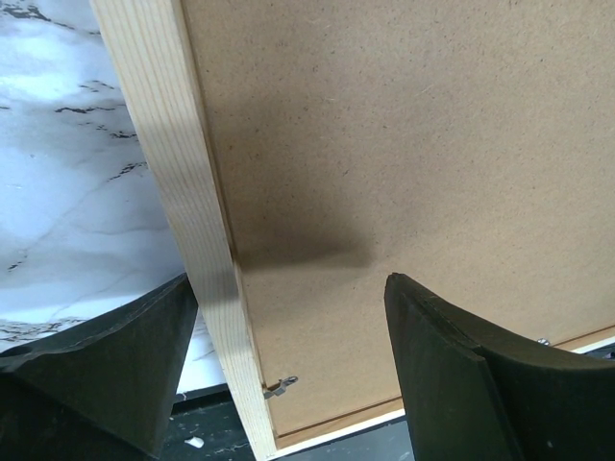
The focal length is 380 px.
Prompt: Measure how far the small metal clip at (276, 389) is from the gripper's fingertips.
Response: Approximately 0.091m.

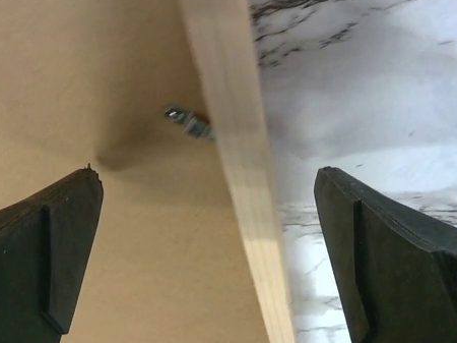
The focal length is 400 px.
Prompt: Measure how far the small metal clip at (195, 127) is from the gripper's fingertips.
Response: Approximately 0.021m.

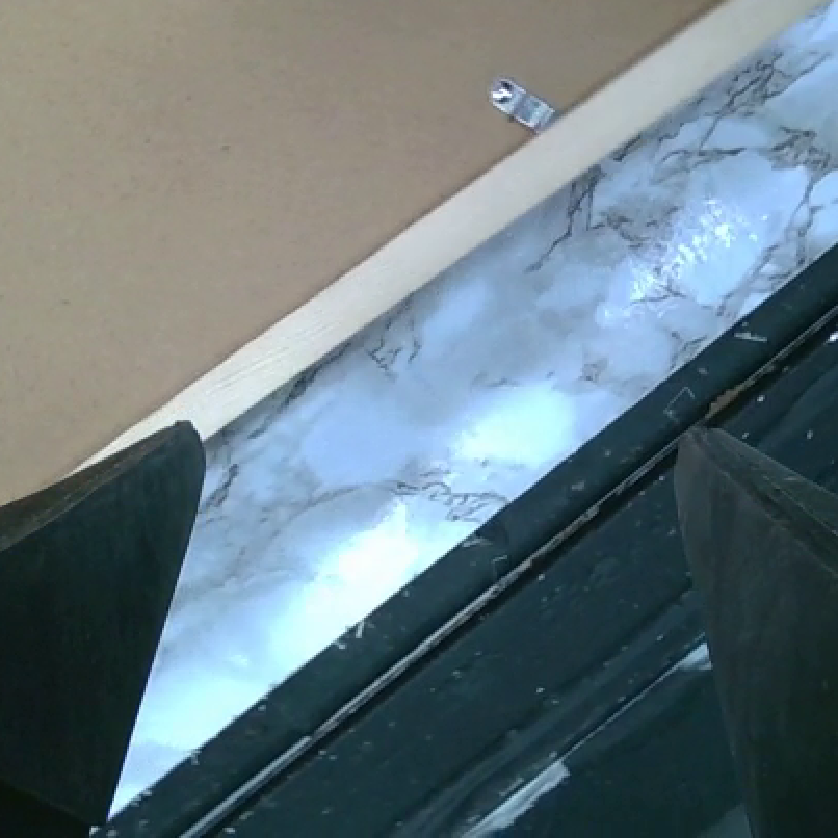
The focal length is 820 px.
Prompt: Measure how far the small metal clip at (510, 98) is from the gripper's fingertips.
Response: Approximately 0.117m.

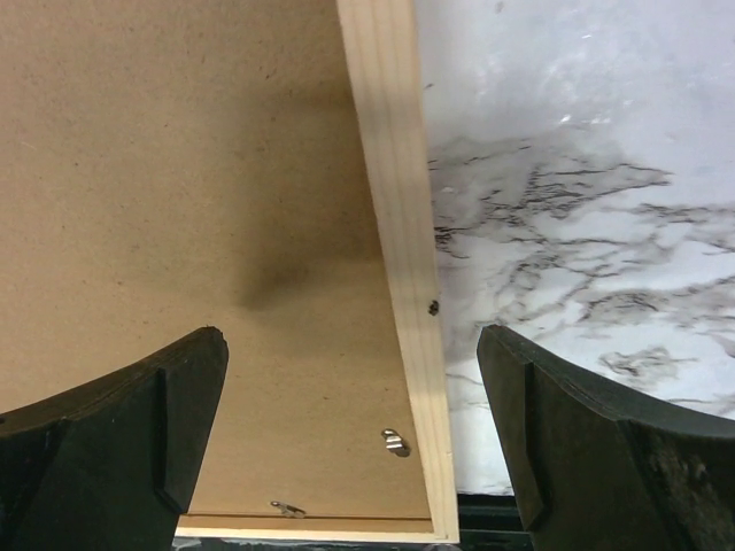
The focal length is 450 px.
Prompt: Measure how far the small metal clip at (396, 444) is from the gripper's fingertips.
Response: Approximately 0.093m.

